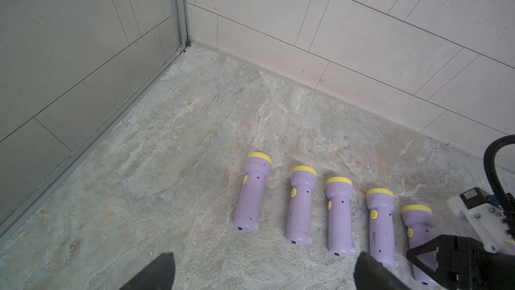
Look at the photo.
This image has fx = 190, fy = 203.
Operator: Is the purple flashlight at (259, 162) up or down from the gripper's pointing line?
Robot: Down.
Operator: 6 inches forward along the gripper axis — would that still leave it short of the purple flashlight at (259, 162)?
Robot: Yes.
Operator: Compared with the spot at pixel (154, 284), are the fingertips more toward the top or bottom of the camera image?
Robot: Top.
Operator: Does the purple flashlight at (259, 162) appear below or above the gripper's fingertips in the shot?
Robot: Above.
